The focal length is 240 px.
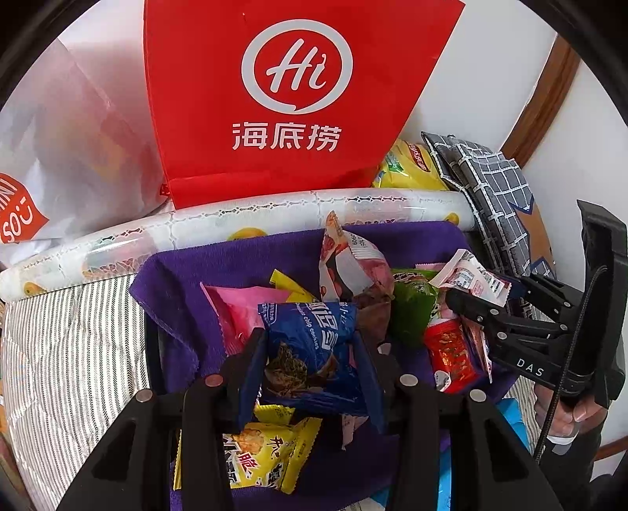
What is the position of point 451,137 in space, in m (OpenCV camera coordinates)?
(0.195, -0.187, 0.253)

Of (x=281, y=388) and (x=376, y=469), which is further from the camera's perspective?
(x=376, y=469)

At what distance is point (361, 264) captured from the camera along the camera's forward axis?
0.144m

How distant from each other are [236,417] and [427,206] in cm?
27.1

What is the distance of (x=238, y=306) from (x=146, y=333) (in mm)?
73

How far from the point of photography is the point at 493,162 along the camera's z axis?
32.2 centimetres

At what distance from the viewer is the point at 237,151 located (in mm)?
185

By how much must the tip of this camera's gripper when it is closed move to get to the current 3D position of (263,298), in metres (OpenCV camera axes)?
(-0.027, -0.020, 0.007)

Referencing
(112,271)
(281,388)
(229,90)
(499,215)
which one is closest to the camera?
(281,388)

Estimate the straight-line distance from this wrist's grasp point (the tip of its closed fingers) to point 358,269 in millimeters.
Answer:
48

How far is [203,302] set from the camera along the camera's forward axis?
7.07 inches

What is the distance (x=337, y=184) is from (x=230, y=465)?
10.15 inches

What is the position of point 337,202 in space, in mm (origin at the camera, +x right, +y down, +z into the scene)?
(25, -63, 208)

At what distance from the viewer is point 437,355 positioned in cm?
18.4

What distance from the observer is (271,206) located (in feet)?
0.622

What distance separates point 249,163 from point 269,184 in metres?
0.032

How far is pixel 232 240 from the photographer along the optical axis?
0.182m

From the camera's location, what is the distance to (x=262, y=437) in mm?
106

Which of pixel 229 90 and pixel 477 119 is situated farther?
pixel 477 119

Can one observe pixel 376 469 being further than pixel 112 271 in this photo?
No

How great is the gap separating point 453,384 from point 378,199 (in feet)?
0.618

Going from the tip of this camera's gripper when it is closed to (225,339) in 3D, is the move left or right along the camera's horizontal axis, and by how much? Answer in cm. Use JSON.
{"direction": "left", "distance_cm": 4.9}

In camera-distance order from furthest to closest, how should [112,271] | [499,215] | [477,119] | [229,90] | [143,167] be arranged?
1. [477,119]
2. [499,215]
3. [143,167]
4. [112,271]
5. [229,90]

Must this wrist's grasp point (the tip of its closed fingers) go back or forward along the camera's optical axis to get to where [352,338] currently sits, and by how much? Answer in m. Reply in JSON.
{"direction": "back", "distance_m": 0.018}

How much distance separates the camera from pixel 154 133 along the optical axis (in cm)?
14.1

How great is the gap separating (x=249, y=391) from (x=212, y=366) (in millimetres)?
101

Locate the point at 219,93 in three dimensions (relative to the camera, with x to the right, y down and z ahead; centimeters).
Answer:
(-6.7, -13.3, 13.2)
